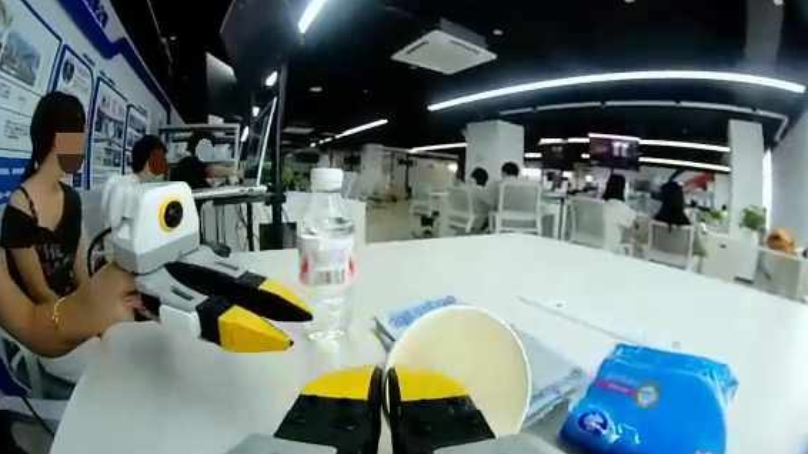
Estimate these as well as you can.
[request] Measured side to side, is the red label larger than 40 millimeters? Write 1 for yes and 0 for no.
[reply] 1
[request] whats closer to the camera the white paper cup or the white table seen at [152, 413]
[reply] white paper cup
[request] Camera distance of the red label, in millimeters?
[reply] 279
